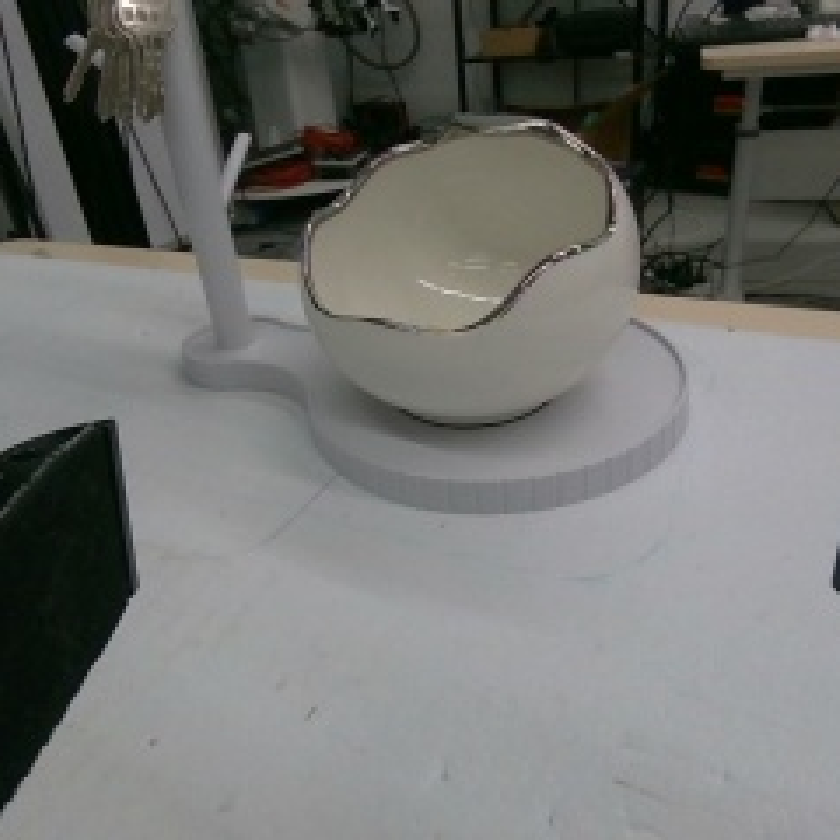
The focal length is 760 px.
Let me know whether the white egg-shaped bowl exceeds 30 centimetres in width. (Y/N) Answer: N
